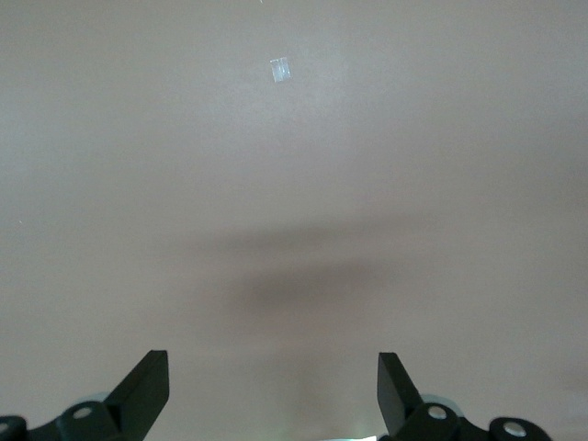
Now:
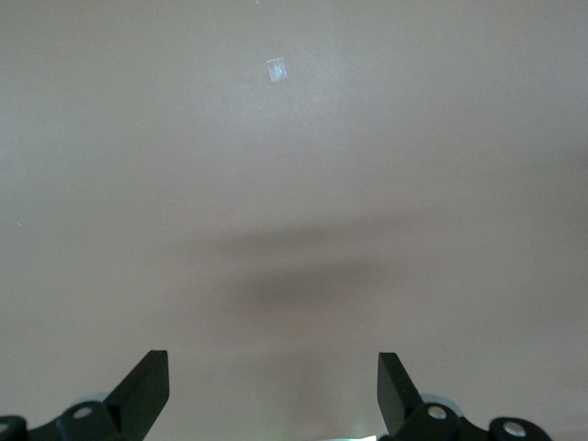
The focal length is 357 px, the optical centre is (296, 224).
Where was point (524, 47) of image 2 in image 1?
[526, 49]
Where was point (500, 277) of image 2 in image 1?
[501, 278]
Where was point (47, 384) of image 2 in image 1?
[46, 384]
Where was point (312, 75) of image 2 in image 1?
[315, 75]
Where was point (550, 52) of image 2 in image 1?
[552, 54]
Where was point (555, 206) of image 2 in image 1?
[556, 207]
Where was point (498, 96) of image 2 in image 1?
[500, 97]
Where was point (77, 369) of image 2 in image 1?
[76, 369]
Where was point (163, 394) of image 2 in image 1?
on the gripper
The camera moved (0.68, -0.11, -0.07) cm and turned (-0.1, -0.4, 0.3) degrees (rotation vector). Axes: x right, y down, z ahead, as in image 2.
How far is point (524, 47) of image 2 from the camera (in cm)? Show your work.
Match in image 1: (526, 49)
Lens distortion: small
With the camera's turn undone = (526, 49) rotated by (0.1, 0.4, -0.3) degrees = (529, 46)
Shift in x = 529 − 524 = 5 px, too small to triangulate
Depth by eye ≈ 49.8 cm
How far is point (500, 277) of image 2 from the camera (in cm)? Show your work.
Match in image 1: (501, 278)
Lens distortion: small
With the camera's turn undone = (501, 278) rotated by (0.1, 0.4, -0.3) degrees = (505, 276)
Shift in x = 505 − 500 = 5 px, too small to triangulate
Depth by eye ≈ 57.6 cm
